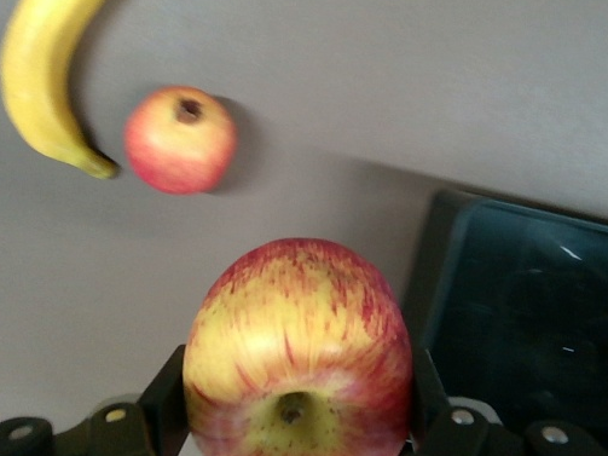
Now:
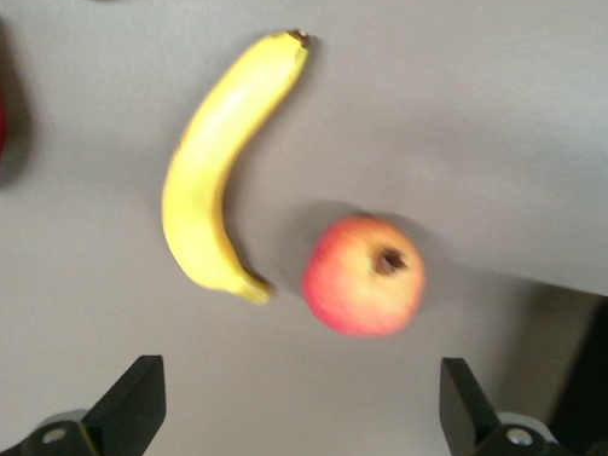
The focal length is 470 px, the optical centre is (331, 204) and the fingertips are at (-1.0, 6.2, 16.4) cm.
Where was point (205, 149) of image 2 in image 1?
[36, 17]
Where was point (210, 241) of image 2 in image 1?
[46, 108]
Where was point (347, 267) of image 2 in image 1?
[153, 117]
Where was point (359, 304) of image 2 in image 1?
[163, 150]
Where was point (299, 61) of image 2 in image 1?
out of view
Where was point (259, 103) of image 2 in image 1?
out of view
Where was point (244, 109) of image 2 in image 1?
out of view
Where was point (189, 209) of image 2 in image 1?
[24, 75]
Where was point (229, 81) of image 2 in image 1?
out of view
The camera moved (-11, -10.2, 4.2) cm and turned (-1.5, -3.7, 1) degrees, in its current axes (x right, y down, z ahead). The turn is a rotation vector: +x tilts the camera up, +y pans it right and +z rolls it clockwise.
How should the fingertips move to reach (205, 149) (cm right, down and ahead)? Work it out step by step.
Match in image 1: (36, 17)
Lens distortion: small
Corrected for the turn = (36, 17) rotated by (1.5, 3.7, -1) degrees = (71, 15)
Shift in x = 71 - 205 = -134 px
Pixels from centre = 71 - 331 = -260 px
Depth = (focal length * move right - pixels from centre * move ahead) / shift = (470 * (-11) - (-260) * 4.2) / (-134) = (-5170 - (-1092)) / (-134) = -4078 / (-134) = 30.4 cm
Right of the camera = (x - centre x) * depth / focal length = (205 - 331) * 30.4 / 470 = -8.1 cm
Down from the camera = (y - centre y) * depth / focal length = (149 - 204) * 30.4 / 470 = -3.6 cm
Offset = (right, down, depth) - fingertips = (-8.1, -3.6, 30.4) - (-1.0, 6.2, 16.4) = (-7.1, -9.8, 14.0) cm
Between the fingers? no
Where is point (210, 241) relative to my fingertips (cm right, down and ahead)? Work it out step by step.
Match in image 1: (46, 108)
Lens distortion: small
Corrected for the turn = (46, 108) rotated by (1.5, 3.7, -1) degrees = (83, 103)
Shift in y = 103 - 241 = -138 px
Pixels from centre = 103 - 204 = -101 px
Depth = (focal length * move down - pixels from centre * move ahead) / shift = (470 * (-10.2) - (-101) * 4.2) / (-138) = (-4794 - (-424.2)) / (-138) = -4369.8 / (-138) = 31.7 cm
Right of the camera = (x - centre x) * depth / focal length = (210 - 331) * 31.7 / 470 = -8.2 cm
Down from the camera = (y - centre y) * depth / focal length = (241 - 204) * 31.7 / 470 = 2.5 cm
Offset = (right, down, depth) - fingertips = (-8.2, 2.5, 31.7) - (-1.0, 6.2, 16.4) = (-7.2, -3.7, 15.3) cm
Between the fingers? no
